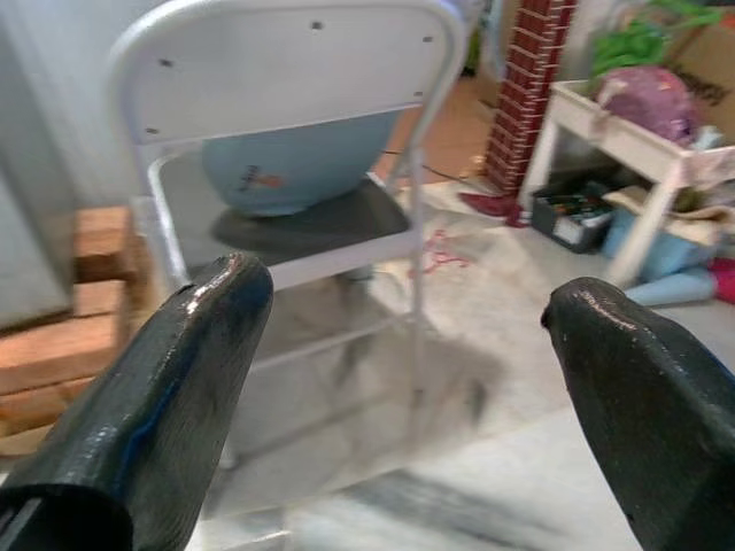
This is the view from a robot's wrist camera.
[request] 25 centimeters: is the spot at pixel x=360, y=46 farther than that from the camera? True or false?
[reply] true
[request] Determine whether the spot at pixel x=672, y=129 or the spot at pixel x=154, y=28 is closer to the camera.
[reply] The spot at pixel x=154, y=28 is closer.
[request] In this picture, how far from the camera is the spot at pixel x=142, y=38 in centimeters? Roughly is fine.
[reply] 40 centimeters or so.
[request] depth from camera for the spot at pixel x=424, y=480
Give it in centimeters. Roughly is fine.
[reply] It's roughly 83 centimeters from the lens.
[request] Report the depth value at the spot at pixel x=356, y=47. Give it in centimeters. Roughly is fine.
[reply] It's roughly 49 centimeters from the lens.
